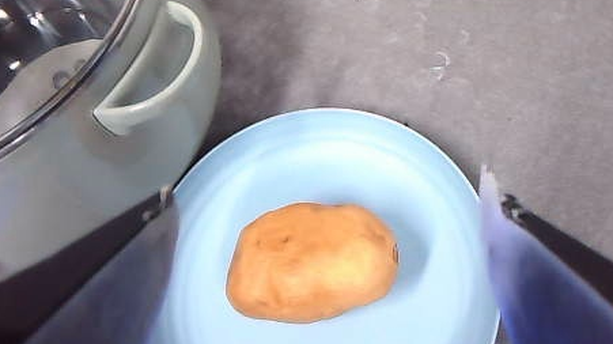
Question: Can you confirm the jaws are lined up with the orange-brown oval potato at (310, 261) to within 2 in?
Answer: no

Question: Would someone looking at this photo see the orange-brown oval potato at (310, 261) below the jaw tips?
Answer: Yes.

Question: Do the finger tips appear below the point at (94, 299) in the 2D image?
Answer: No.

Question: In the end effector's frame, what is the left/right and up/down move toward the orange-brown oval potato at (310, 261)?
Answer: 1.0 cm left, then 11.6 cm down.

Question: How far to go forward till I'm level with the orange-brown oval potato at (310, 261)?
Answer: 13.3 cm forward.

